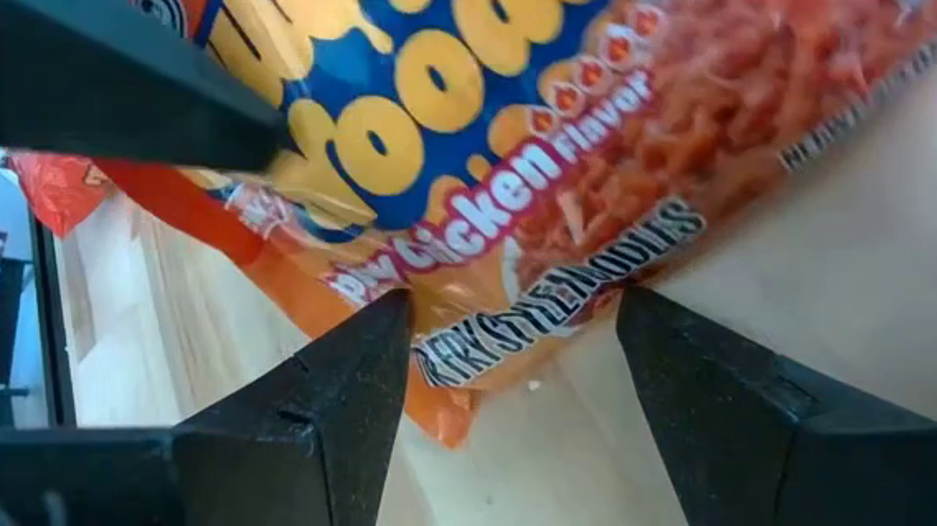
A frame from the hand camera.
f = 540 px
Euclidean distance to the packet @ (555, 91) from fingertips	50 millimetres
